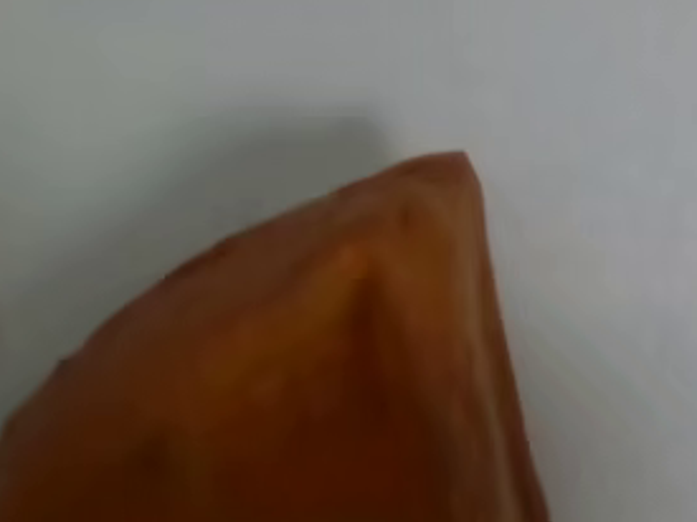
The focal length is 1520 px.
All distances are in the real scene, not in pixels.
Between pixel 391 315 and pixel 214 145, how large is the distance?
4.2cm

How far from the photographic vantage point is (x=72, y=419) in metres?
0.142

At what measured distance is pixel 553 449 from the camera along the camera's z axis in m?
0.172

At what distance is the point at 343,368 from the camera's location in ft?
0.462

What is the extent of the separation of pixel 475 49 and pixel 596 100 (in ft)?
0.047

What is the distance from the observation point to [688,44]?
0.565ft

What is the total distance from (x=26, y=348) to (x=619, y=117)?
0.232 ft

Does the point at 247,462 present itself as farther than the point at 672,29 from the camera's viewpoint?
No

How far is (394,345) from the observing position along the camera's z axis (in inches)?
5.54

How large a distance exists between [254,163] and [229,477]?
0.146 feet

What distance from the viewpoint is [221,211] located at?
173 millimetres

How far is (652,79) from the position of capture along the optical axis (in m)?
0.172

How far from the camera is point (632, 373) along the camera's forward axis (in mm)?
172

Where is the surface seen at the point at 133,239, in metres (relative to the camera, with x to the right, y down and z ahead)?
(-0.024, -0.003, 0.173)

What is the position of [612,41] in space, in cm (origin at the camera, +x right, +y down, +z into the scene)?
(2.8, -2.3, 17.2)

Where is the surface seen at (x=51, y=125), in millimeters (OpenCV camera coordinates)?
(-34, -15, 173)

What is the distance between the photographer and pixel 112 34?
173mm

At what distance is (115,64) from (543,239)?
0.052m

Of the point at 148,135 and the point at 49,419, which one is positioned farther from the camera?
the point at 148,135

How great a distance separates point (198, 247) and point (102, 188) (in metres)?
0.013

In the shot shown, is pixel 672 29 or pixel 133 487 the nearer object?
pixel 133 487
